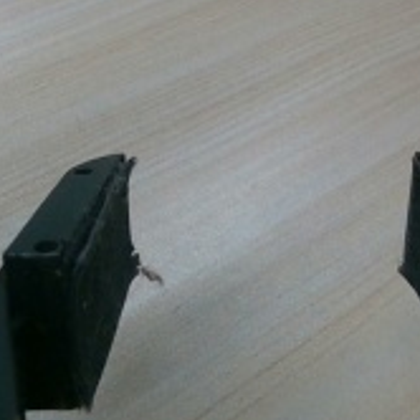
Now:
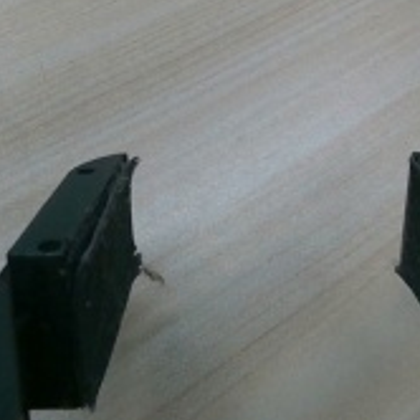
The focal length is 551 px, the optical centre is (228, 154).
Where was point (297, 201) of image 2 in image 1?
[304, 243]
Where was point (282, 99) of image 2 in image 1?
[291, 151]
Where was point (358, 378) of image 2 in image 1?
[358, 406]
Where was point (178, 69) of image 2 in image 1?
[198, 122]
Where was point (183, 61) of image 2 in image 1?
[203, 115]
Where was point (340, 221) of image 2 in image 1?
[342, 263]
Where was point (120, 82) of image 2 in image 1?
[146, 133]
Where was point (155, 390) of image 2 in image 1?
[176, 413]
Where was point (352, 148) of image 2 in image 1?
[354, 196]
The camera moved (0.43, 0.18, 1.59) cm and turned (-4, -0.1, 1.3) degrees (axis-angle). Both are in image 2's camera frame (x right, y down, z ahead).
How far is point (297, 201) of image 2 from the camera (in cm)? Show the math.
In image 1: (304, 243)
Lens distortion: small
Without the rotation = (304, 243) rotated by (4, 0.1, -1.3) degrees = (306, 202)
Parallax in x = 306 - 297 = 9 px, too small to triangulate
Estimated depth ≈ 13.1 cm
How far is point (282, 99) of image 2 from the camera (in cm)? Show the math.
In image 1: (291, 151)
Lens distortion: small
Without the rotation = (291, 151) rotated by (4, 0.1, -1.3) degrees = (292, 111)
Parallax in y = 111 - 99 = 12 px
Pixels from centre = 111 - 154 = -43 px
Depth = (focal length · move down - pixels from centre · move ahead) / parallax = (551 · 0.18 - (-43) · 1.59) / 12 = (99.18 - (-68.37)) / 12 = 167.55 / 12 = 14.0 cm
